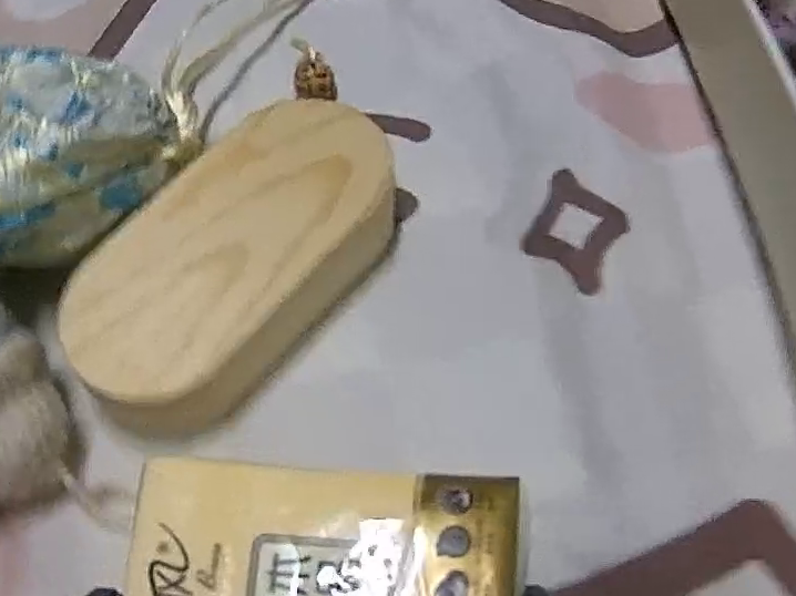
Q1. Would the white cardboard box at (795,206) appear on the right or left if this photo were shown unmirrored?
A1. right

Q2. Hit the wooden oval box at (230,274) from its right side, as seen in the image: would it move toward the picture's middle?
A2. no

